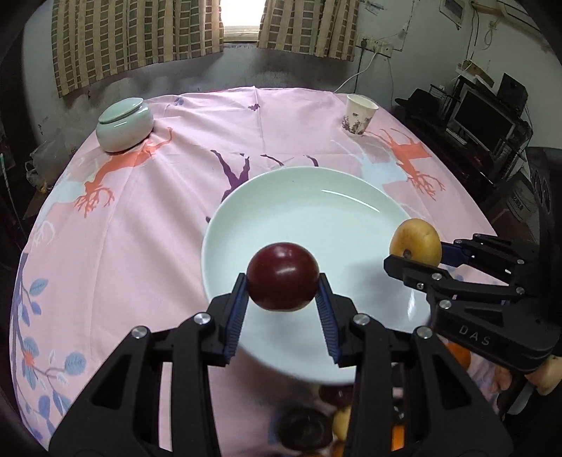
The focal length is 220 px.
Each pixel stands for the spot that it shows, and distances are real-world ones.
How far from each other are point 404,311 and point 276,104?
511mm

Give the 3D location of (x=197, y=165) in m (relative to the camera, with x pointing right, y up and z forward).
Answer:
(-0.133, 0.092, 0.317)

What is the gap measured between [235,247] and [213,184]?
119 mm

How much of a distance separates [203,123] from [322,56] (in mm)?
675

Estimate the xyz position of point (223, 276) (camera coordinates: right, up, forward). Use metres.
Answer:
(-0.054, -0.050, 0.194)

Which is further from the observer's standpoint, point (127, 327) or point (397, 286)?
point (397, 286)

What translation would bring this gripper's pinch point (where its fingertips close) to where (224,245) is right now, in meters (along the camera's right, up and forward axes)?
(-0.057, 0.012, 0.084)

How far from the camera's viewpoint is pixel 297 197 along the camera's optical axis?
276mm

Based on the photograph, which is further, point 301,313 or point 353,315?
point 301,313

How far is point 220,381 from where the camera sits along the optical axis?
5.79 inches

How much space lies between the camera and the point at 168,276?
20.2 centimetres

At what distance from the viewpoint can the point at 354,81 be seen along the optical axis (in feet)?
3.153

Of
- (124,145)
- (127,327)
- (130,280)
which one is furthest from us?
(124,145)

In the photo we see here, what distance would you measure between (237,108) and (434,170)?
471 millimetres

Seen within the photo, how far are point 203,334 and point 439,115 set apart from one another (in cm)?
145.4

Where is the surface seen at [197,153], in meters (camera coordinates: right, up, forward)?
(-0.140, 0.118, 0.332)

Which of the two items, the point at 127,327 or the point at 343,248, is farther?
the point at 343,248

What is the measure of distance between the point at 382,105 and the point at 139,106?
4.318 ft

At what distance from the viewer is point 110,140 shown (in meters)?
0.305

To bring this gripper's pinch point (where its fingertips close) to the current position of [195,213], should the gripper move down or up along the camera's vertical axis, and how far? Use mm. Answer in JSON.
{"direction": "up", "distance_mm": 47}

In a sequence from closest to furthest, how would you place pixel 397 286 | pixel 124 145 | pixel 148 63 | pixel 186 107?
pixel 397 286
pixel 124 145
pixel 186 107
pixel 148 63

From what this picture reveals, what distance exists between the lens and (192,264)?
21.4 cm

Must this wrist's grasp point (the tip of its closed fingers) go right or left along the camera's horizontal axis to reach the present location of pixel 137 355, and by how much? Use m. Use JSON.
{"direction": "left", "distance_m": 0.048}

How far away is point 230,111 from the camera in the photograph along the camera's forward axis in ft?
1.453

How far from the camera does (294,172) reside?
0.278 meters

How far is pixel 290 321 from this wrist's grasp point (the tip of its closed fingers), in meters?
0.080

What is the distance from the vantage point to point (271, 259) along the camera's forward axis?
0.365ft
